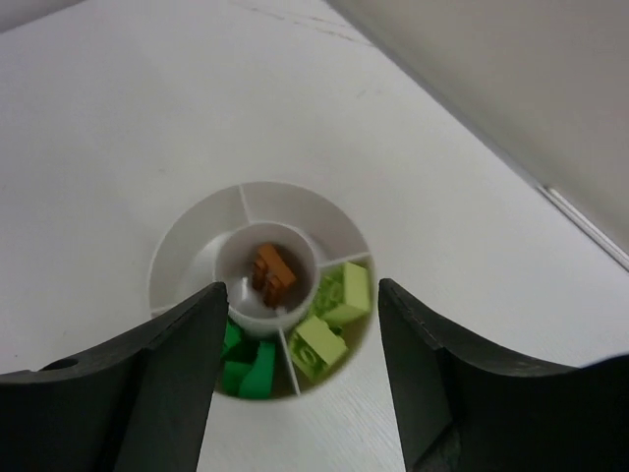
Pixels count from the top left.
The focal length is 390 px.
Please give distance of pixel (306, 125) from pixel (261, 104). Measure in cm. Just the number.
5.3
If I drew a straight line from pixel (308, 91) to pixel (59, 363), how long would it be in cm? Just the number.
40.3
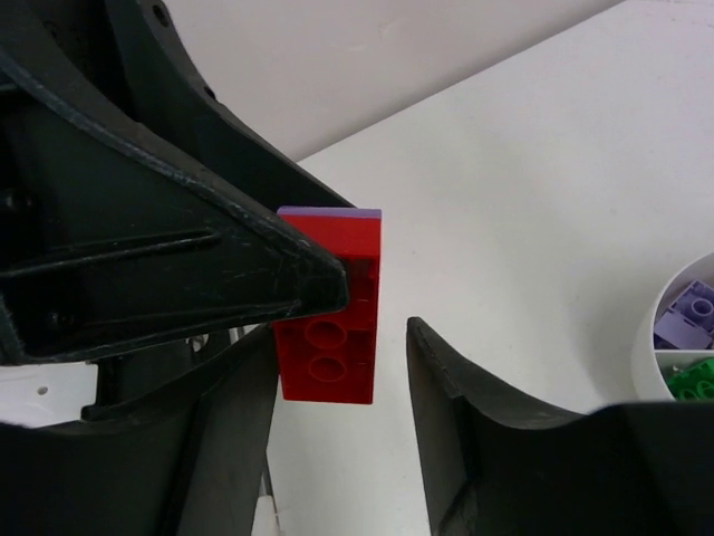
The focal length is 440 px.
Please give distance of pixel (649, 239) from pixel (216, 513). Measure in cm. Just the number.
43.2
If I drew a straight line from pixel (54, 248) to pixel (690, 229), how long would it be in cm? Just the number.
46.4
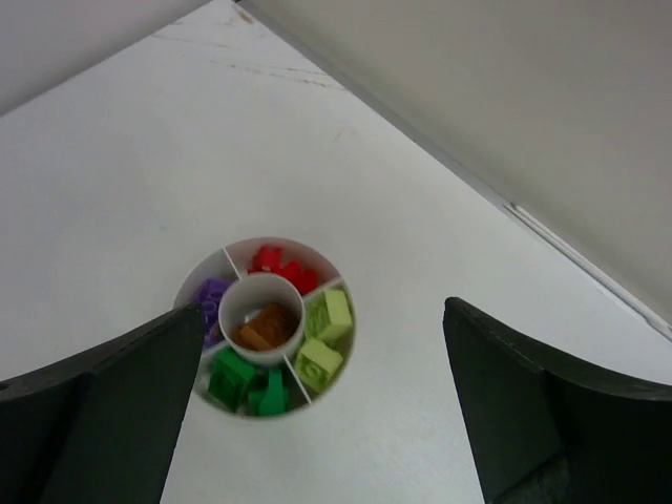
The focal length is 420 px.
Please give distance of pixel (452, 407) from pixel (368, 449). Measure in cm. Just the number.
9.1
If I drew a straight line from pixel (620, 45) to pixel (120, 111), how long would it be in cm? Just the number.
50.6
